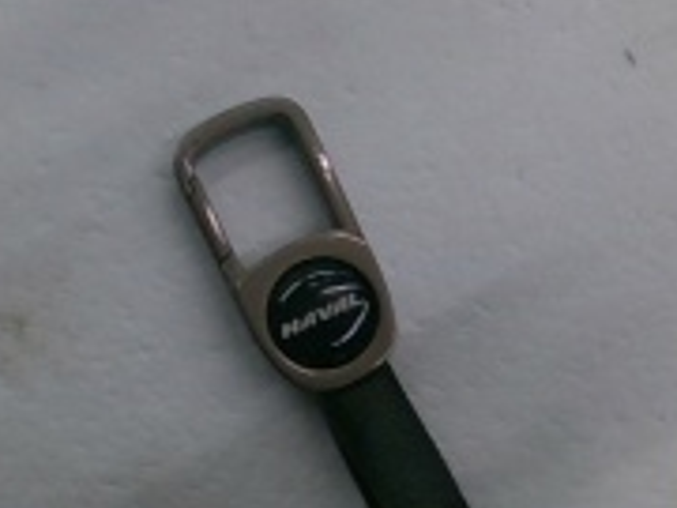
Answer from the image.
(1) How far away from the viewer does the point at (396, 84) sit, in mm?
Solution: around 130 millimetres
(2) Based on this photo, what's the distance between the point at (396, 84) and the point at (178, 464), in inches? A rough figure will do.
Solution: around 3 inches
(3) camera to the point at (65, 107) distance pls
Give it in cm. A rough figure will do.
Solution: around 12 centimetres
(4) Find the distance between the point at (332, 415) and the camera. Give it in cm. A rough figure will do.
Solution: around 12 centimetres
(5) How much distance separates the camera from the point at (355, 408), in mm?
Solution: around 117 millimetres
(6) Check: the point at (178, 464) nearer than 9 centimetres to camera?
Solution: nope
